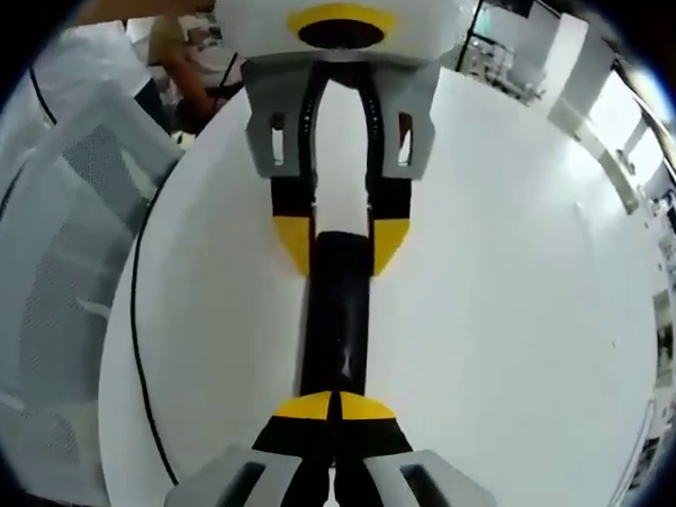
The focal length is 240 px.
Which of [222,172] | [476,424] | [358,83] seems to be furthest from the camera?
[222,172]

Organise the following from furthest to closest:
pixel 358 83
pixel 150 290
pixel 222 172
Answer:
pixel 222 172 > pixel 150 290 > pixel 358 83

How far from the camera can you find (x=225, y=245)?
0.168 m

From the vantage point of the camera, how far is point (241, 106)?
10.67 inches

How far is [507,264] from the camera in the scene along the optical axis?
0.175m

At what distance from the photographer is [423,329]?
0.147 metres

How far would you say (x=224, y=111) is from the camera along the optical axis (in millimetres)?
265

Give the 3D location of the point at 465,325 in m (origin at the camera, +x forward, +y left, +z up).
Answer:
(0.149, -0.092, -0.050)

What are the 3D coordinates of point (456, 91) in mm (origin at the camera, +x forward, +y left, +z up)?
(351, -234, 330)

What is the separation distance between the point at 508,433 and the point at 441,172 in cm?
24.8

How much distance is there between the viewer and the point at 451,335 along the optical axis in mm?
145

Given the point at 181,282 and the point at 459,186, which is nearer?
the point at 181,282

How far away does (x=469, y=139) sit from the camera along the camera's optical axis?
259mm

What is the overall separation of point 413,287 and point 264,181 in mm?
152

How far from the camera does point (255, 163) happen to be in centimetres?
10.7

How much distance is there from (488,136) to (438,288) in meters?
0.281

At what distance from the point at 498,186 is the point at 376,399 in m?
0.254

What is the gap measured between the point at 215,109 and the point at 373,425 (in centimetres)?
87.3

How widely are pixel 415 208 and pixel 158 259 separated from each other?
8.80 inches

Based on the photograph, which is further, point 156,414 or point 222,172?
point 222,172

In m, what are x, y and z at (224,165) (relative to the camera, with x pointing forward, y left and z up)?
(0.209, 0.113, 0.091)

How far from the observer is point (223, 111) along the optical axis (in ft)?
0.872

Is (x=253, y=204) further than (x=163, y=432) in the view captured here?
Yes
